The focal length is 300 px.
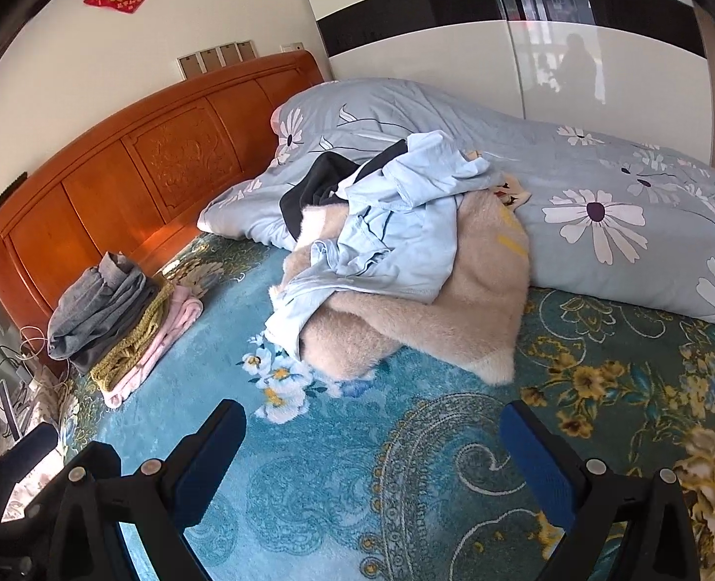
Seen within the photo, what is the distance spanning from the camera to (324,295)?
349 millimetres

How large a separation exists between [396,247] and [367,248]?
0.047 meters

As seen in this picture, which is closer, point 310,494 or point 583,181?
point 310,494

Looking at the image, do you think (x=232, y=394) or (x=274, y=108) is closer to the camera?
(x=232, y=394)

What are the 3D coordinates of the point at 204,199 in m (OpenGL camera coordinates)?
(-0.584, 0.356, -1.020)

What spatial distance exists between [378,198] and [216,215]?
0.669 m

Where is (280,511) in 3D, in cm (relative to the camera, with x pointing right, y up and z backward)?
(-8.1, -21.7, -23.7)

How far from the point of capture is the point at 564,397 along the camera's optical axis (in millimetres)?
241

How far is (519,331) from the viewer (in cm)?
32.4

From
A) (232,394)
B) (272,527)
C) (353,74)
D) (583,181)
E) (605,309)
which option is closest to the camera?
(272,527)

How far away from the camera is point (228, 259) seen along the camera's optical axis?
30.21 inches

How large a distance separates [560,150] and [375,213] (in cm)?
66.6

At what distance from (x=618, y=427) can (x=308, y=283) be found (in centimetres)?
38.6

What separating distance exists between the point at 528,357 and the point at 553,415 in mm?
78

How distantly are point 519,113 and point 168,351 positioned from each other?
5.296 feet

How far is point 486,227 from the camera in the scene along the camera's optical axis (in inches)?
14.64

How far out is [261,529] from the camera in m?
0.223

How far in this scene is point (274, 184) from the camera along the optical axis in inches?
34.07

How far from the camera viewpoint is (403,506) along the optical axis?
215 millimetres

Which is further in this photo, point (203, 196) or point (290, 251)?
point (203, 196)

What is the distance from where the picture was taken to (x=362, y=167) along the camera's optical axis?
0.482m

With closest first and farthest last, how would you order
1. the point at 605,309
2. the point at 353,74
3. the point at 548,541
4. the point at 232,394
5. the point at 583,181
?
the point at 548,541 → the point at 605,309 → the point at 232,394 → the point at 583,181 → the point at 353,74

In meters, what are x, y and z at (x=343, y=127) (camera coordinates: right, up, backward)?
(-0.045, 0.492, -0.820)
